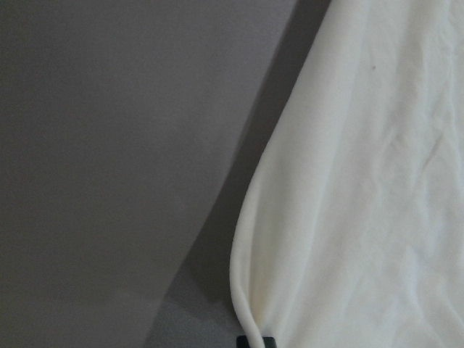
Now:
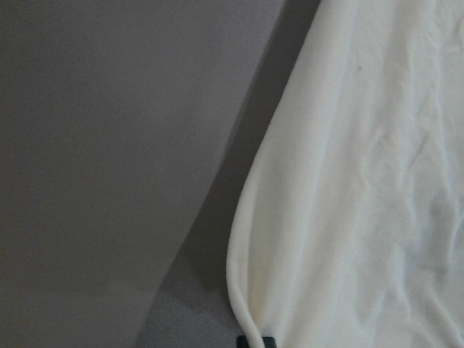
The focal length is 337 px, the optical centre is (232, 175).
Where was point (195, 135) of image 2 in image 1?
[205, 139]
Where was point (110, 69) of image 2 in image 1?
[119, 73]
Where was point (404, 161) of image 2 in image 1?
[417, 163]
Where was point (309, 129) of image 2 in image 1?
[321, 132]
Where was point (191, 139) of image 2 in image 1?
[201, 143]
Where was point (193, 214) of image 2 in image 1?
[204, 220]
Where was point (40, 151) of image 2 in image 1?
[49, 157]
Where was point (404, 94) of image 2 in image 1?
[418, 95]
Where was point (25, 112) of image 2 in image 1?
[34, 117]
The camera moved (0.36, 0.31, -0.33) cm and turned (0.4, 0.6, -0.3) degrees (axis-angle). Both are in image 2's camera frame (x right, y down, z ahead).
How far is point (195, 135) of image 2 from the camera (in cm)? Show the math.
In image 1: (205, 139)
Lens distortion: small
Without the rotation = (205, 139) rotated by (-0.4, -0.6, 0.3) degrees = (202, 141)
Shift in x = 202 - 195 = 7 px, too small to triangulate
Depth: about 15.7 cm
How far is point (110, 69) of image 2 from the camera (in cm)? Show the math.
In image 1: (119, 73)
Lens distortion: small
Without the rotation = (119, 73) rotated by (-0.4, -0.6, 0.3) degrees = (116, 75)
Shift in x = 116 - 110 = 6 px, too small to triangulate
Depth: about 13.9 cm
